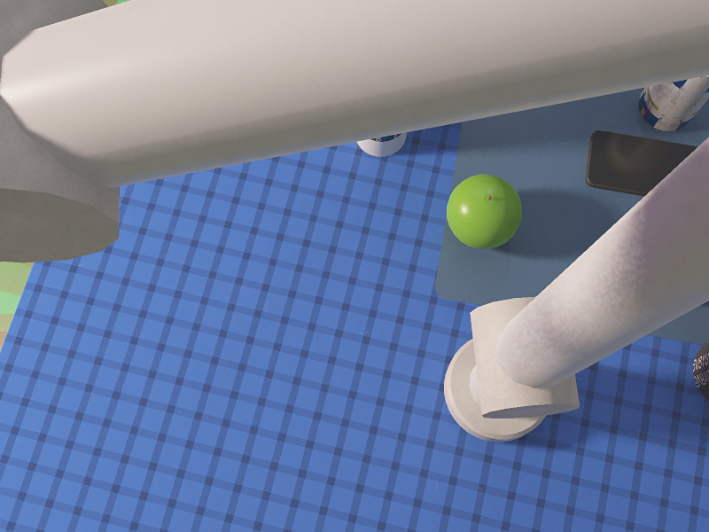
In camera coordinates, the spot at (100,267) has a depth of 95.3 centimetres.
From the look of it, the spot at (497,342) is 72.0 centimetres from the camera.
The distance separating the spot at (475,166) and the spot at (386,445) is roughly 33.4 centimetres.
Straight-line distance, the spot at (100,267) to the spot at (645,486): 63.0 centimetres.
From the spot at (497,342) to the spot at (284,207) it is 34.9 centimetres.
Checking the spot at (284,207) against the spot at (541,383), the farther from the camera turns out to be the spot at (284,207).
From the look of it, the spot at (386,445) is 89.2 centimetres from the camera.
The distance between the lens and the spot at (475,166) is 98.5 centimetres.
